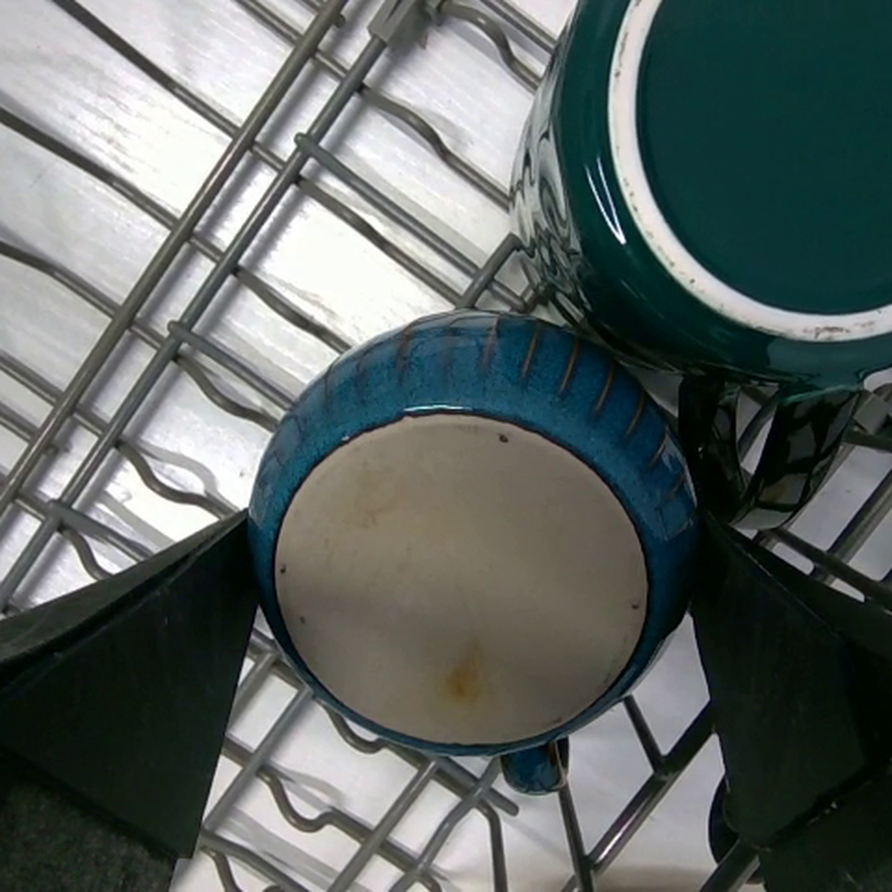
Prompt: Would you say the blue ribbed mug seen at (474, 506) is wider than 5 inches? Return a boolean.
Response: false

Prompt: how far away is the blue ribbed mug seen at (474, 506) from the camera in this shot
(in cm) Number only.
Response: 11.2

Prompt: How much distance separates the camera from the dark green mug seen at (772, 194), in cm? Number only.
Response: 10.6

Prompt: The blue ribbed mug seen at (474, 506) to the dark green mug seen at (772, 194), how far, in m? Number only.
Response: 0.064

